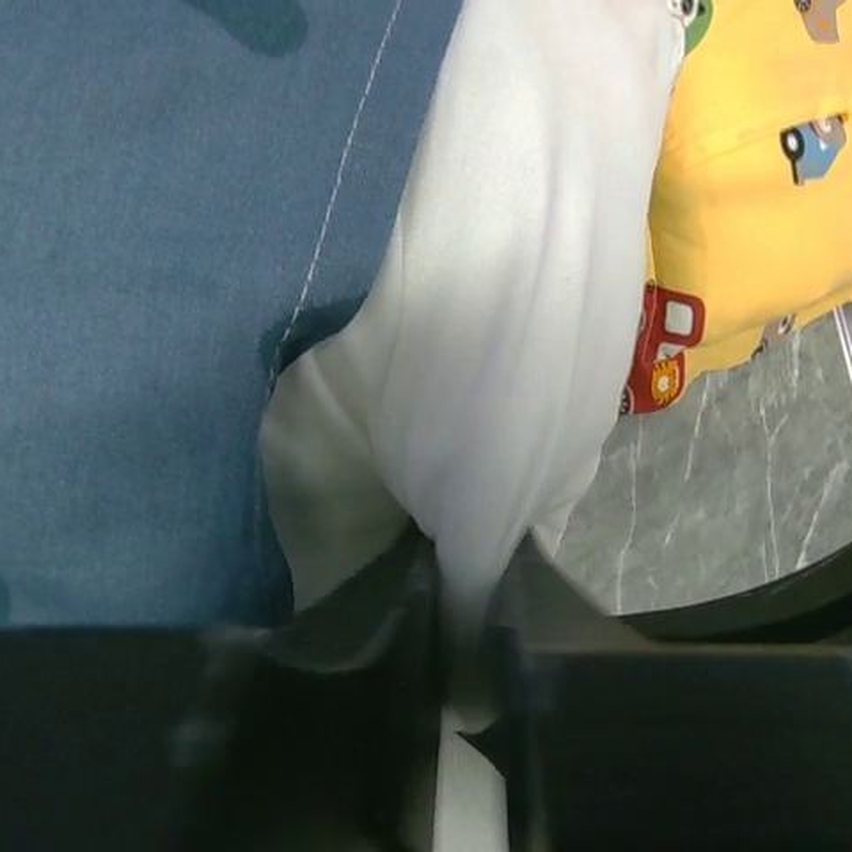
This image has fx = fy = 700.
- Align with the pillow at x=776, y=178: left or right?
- Right
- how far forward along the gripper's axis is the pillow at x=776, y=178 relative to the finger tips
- 0.259 m
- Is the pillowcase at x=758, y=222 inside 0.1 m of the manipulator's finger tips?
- No
